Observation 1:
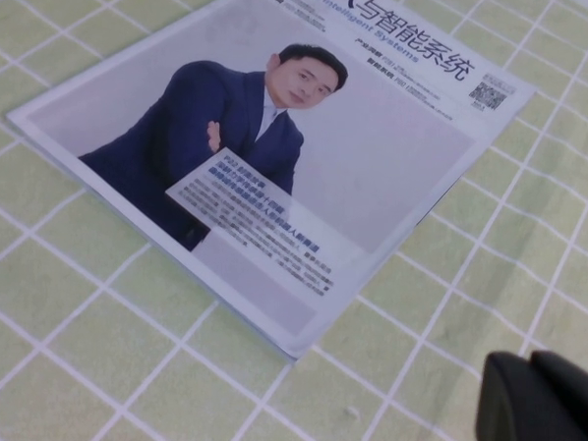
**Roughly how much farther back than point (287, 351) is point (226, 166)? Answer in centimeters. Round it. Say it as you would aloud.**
Six centimetres

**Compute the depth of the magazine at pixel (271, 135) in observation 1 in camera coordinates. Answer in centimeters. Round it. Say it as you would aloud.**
Thirty-seven centimetres

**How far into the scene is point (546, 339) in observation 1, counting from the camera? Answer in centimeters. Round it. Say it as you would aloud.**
Thirty-three centimetres

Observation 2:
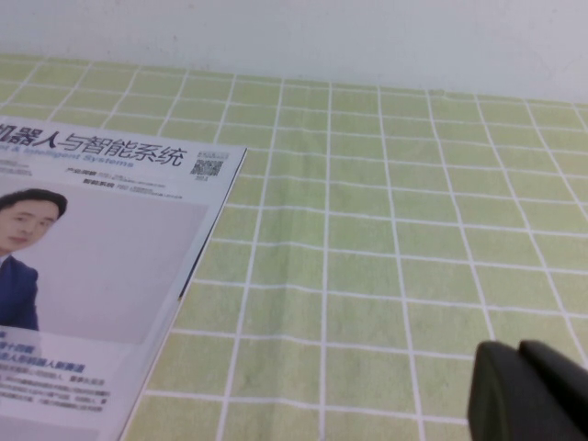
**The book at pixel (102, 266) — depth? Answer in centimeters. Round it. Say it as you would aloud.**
Thirty-five centimetres

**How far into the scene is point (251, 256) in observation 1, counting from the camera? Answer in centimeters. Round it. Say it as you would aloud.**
Thirty-two centimetres

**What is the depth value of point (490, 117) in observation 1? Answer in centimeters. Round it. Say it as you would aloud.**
Forty-three centimetres

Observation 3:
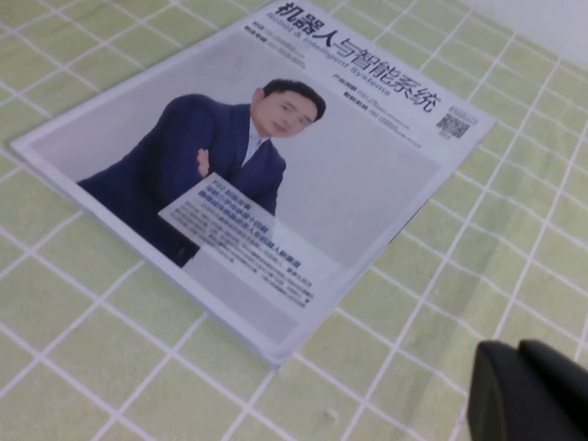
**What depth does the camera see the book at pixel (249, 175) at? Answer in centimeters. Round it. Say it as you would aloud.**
Thirty-seven centimetres

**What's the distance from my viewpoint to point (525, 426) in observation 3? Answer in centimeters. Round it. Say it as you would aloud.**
Eight centimetres

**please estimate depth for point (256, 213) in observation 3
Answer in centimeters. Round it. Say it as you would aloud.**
Thirty-five centimetres

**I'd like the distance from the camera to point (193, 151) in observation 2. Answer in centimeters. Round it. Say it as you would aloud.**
Forty-five centimetres

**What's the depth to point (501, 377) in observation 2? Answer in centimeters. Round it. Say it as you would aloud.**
Ten centimetres

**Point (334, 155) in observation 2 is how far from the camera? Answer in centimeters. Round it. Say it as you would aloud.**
Forty-seven centimetres

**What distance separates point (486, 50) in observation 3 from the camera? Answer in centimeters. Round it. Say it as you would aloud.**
Fifty-two centimetres

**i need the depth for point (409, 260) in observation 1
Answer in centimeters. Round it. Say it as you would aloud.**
Thirty-four centimetres

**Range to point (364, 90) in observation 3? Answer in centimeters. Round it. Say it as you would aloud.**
Forty-five centimetres

